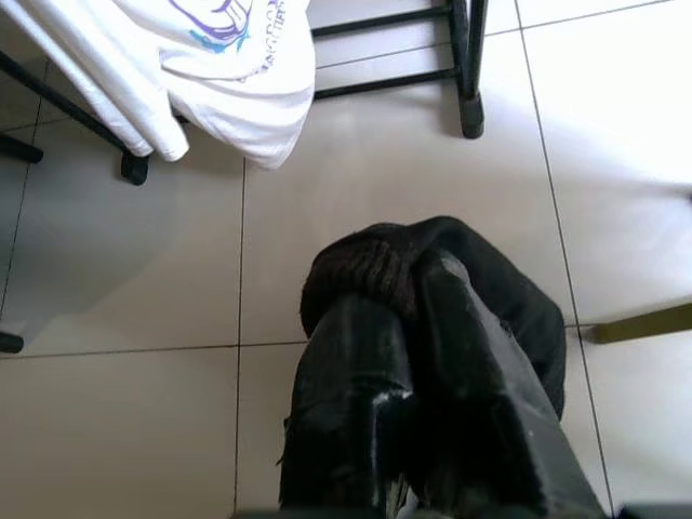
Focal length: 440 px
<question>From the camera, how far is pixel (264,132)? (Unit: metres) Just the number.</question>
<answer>0.501</answer>
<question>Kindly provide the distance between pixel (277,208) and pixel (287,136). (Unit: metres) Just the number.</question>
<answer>0.210</answer>
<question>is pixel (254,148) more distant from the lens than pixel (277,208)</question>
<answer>No.</answer>
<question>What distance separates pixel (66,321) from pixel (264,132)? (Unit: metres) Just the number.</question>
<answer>0.591</answer>
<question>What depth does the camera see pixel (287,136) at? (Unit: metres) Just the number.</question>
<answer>0.551</answer>
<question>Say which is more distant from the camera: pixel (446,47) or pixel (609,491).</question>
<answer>pixel (446,47)</answer>
